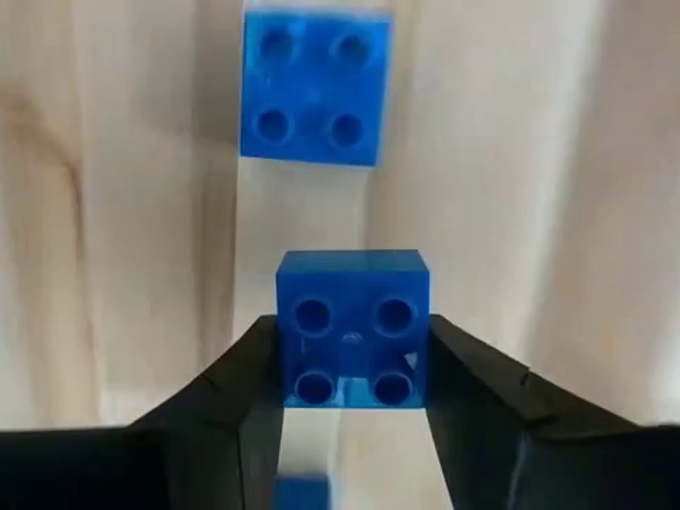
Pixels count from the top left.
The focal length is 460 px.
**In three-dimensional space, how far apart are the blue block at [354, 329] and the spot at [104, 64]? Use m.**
The 3D distance between the blue block at [354, 329] and the spot at [104, 64] comes to 0.093 m.

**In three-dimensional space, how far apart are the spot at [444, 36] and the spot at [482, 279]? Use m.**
The 3D distance between the spot at [444, 36] and the spot at [482, 279] comes to 0.065 m.

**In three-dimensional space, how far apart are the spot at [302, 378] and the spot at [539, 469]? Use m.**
The 3D distance between the spot at [302, 378] and the spot at [539, 469] comes to 0.048 m.

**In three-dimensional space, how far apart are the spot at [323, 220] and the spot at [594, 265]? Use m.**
The 3D distance between the spot at [323, 220] and the spot at [594, 265] comes to 0.076 m.

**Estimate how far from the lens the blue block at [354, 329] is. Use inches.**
The distance from the camera to the blue block at [354, 329] is 3.7 in.

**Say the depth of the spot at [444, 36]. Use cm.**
The distance from the camera to the spot at [444, 36] is 11.5 cm.

